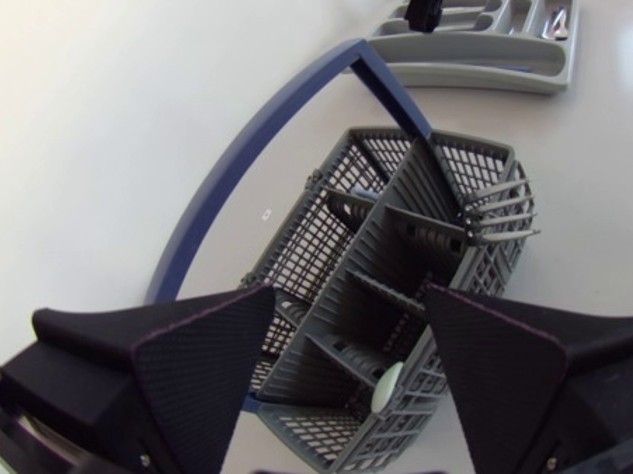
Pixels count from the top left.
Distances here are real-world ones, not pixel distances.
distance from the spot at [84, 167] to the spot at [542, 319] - 714 millimeters
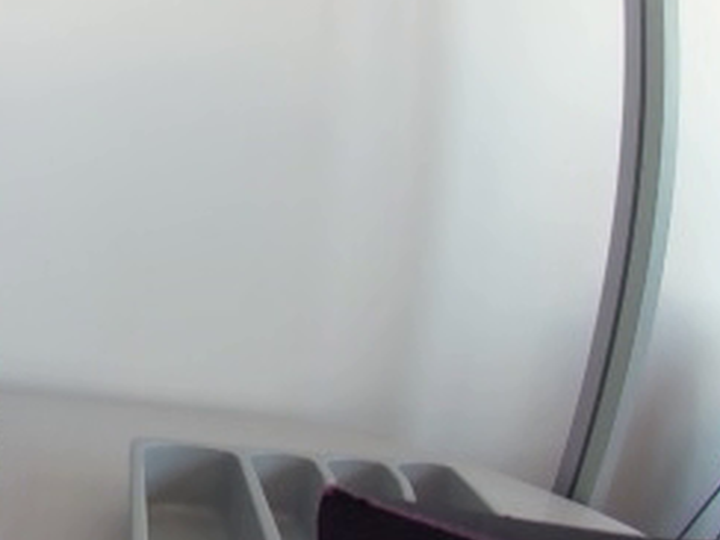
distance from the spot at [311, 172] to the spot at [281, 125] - 67 millimeters
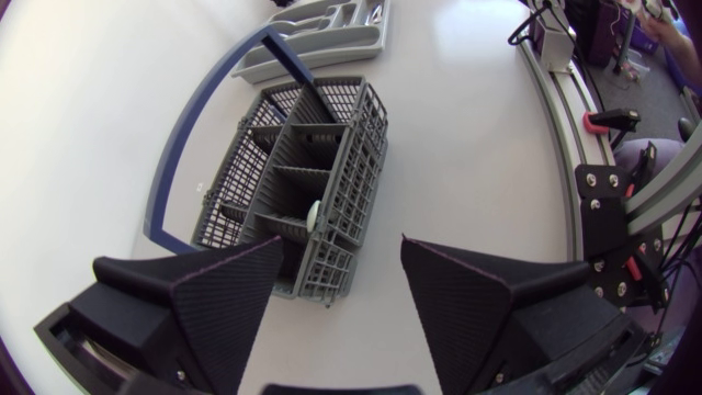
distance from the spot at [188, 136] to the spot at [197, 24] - 843 millimeters
